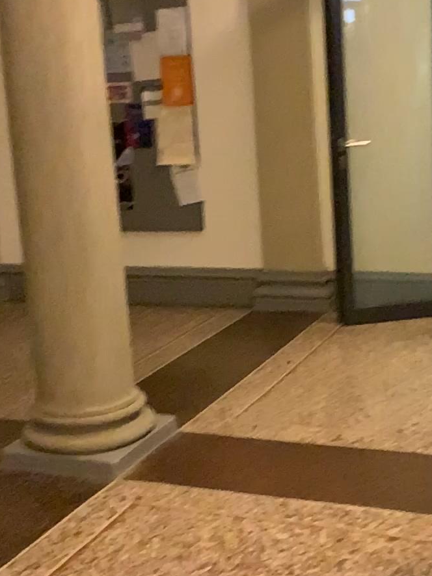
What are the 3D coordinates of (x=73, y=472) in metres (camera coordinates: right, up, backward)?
(-0.55, -0.70, -3.99)

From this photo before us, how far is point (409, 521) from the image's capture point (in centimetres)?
343

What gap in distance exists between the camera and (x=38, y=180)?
3.92 metres

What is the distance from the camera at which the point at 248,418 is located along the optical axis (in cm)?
445

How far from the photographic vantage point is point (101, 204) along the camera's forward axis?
4.00 m

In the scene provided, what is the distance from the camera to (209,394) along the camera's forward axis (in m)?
4.80

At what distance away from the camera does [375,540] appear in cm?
331

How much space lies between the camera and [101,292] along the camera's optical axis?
4.07 m

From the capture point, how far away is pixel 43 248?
3.95 m

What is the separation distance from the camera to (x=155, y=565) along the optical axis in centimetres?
323
